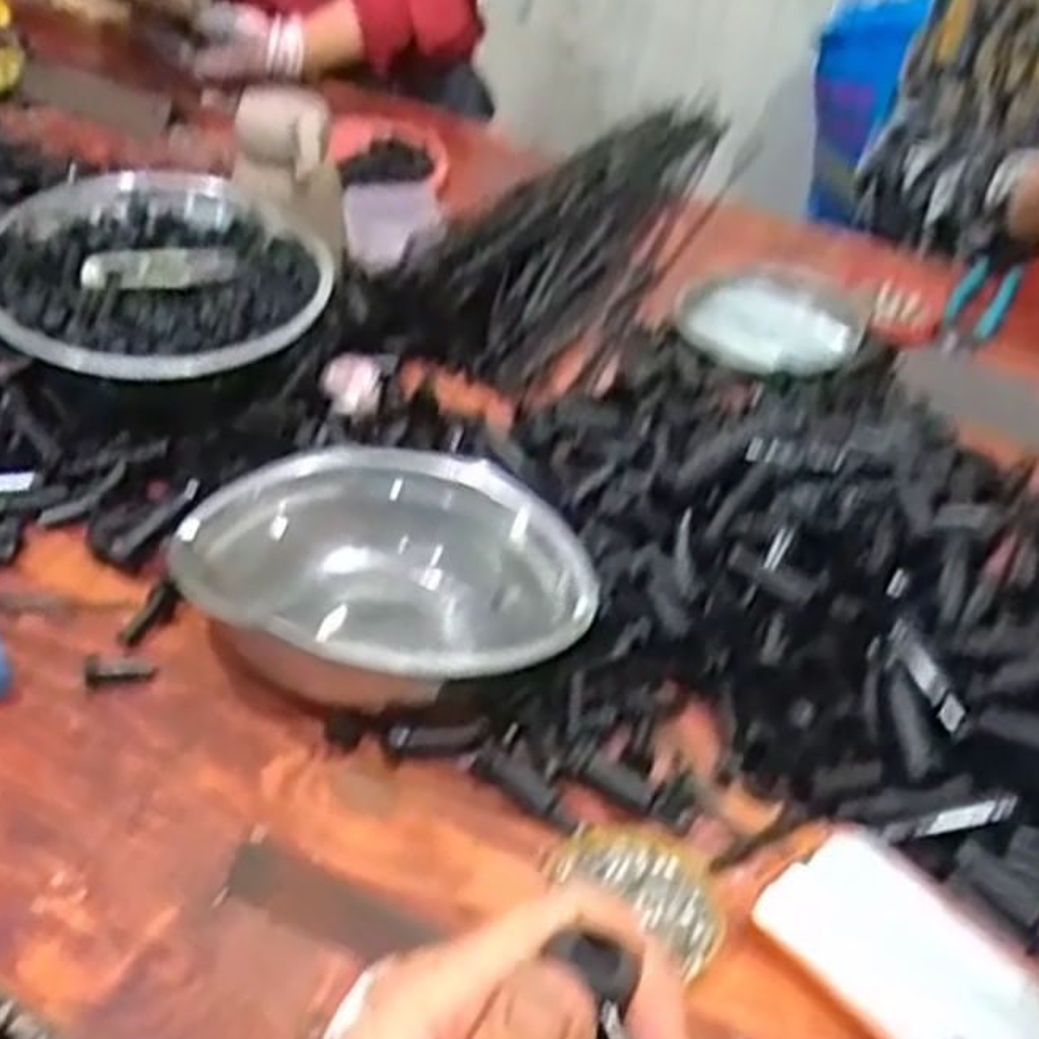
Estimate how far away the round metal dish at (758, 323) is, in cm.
93.0
